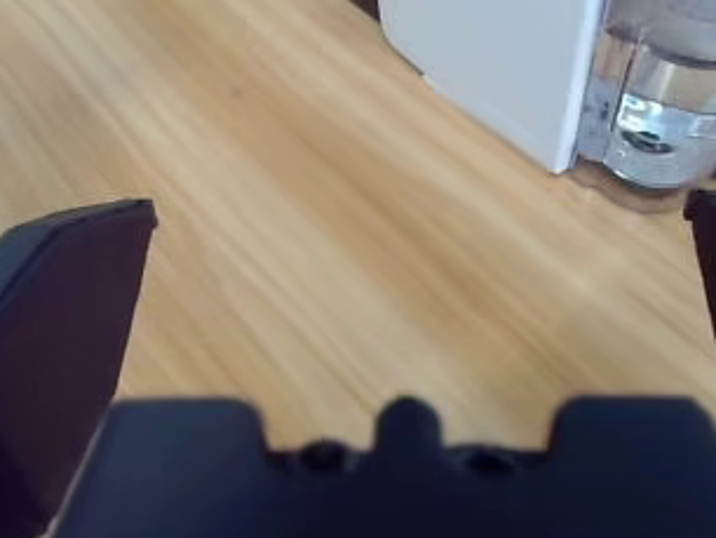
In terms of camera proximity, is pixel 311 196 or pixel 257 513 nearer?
pixel 257 513

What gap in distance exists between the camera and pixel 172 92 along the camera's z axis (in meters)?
0.496

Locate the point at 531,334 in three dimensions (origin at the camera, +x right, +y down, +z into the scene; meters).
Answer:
(0.093, 0.035, 0.368)

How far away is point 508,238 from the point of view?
0.401 meters

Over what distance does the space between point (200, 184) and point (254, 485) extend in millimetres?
412

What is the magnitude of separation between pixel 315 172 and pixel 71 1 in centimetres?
27.6

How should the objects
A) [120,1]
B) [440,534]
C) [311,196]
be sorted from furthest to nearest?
[120,1] > [311,196] > [440,534]

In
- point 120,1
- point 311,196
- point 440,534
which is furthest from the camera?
point 120,1

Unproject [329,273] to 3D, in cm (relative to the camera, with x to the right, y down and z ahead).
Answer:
(-1.6, 0.3, 40.4)

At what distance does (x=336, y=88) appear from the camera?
1.576 ft

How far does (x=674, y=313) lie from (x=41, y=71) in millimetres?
462

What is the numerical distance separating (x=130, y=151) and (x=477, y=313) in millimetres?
255

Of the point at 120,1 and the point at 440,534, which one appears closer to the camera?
the point at 440,534

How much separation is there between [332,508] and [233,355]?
34.1cm

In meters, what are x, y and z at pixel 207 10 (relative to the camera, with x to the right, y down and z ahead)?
(-0.115, -0.199, 0.538)

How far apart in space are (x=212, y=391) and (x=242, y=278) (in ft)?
0.223

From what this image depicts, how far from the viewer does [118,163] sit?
46.7 centimetres

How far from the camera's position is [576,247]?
392mm

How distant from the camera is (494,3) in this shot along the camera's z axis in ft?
1.192

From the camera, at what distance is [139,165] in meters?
0.463

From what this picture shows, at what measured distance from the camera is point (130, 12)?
21.52 inches

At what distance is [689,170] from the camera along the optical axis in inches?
14.54
